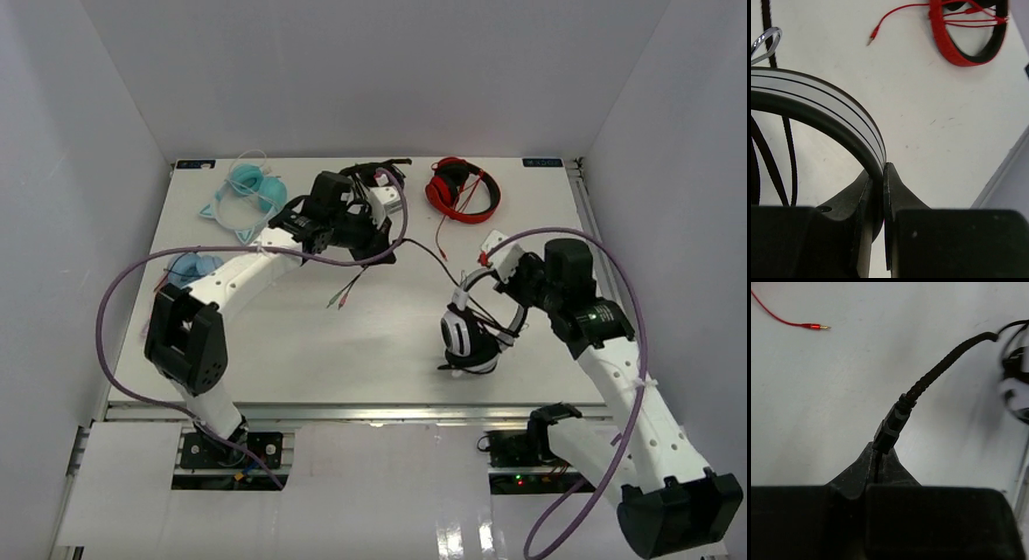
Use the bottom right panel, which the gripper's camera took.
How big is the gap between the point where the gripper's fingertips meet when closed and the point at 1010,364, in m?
0.16

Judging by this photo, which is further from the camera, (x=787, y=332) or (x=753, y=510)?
(x=787, y=332)

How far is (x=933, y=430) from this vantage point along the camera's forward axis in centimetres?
34.6

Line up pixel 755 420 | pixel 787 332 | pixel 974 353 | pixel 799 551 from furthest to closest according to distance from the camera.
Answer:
1. pixel 974 353
2. pixel 787 332
3. pixel 755 420
4. pixel 799 551

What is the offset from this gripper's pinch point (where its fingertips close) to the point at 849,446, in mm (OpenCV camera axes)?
(-51, 17, 165)

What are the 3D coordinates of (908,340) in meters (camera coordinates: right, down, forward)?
(0.028, -0.125, 0.353)

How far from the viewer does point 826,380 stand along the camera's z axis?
317mm

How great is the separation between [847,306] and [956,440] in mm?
261

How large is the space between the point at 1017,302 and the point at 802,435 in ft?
1.42

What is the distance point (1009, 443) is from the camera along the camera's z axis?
0.38m

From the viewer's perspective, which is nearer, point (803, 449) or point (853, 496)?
point (853, 496)

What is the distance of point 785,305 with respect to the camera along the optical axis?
0.32 m

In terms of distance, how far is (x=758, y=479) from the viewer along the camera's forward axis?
283mm

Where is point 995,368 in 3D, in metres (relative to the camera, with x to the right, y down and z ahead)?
(0.179, -0.089, 0.384)

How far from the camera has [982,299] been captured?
0.39m

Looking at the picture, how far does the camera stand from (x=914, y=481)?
0.09m

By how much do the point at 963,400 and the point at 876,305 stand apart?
0.20m

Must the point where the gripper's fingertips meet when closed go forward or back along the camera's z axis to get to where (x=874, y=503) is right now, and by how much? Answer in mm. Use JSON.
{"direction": "back", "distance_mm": 114}

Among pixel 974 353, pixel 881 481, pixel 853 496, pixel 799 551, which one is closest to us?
pixel 799 551

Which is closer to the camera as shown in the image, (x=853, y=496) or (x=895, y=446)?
(x=853, y=496)

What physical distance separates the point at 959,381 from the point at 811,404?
0.751ft

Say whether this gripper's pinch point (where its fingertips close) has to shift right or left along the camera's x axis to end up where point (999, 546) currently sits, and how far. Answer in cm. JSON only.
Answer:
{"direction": "right", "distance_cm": 2.0}

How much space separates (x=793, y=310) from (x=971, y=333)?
28.0cm

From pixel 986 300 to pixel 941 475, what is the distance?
0.31 meters

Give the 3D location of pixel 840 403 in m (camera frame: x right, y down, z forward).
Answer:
(-0.068, -0.024, 0.318)

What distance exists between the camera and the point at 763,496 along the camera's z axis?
34 millimetres

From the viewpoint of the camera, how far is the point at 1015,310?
40.8cm
